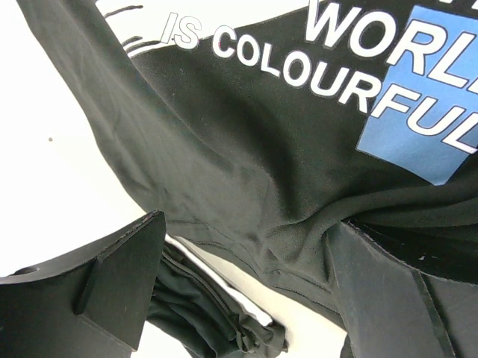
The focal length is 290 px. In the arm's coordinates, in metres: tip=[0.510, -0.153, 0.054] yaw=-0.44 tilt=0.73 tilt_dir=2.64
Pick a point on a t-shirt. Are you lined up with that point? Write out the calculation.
T-shirt: at (261, 121)
Where the gripper would land if lowered straight down: (262, 200)
Error right in the picture ≈ -0.007 m
Error up in the picture ≈ 0.044 m
Picture right, in the arm's axes = (cos(yaw), sin(yaw)) = (cos(-0.44), sin(-0.44)) = (0.905, -0.426)
Picture up, in the arm's axes = (-sin(yaw), cos(yaw)) = (0.426, 0.905)
Move = error right * picture right + error up * picture up = -0.007 * (0.905, -0.426) + 0.044 * (0.426, 0.905) = (0.012, 0.043) m
Goal = tip + move = (0.510, -0.153) + (0.012, 0.043) = (0.522, -0.110) m
Distance to move = sqrt(0.012^2 + 0.043^2) = 0.045 m
Lined up (within 0.02 m)? 0.045 >= 0.02, so no
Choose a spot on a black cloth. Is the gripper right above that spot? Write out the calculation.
Black cloth: at (191, 307)
Where the gripper would land if lowered straight down: (262, 200)
Error right in the picture ≈ -0.066 m
Error up in the picture ≈ -0.218 m
Picture right, in the arm's axes = (cos(yaw), sin(yaw)) = (cos(-0.44), sin(-0.44)) = (0.905, -0.426)
Picture up, in the arm's axes = (-sin(yaw), cos(yaw)) = (0.426, 0.905)
Move = error right * picture right + error up * picture up = -0.066 * (0.905, -0.426) + (-0.218) * (0.426, 0.905) = (-0.153, -0.169) m
Goal = tip + move = (0.510, -0.153) + (-0.153, -0.169) = (0.357, -0.322) m
Distance to move = sqrt((-0.153)^2 + (-0.169)^2) = 0.228 m
Lined up (within 0.02 m)? 0.228 >= 0.02, so no
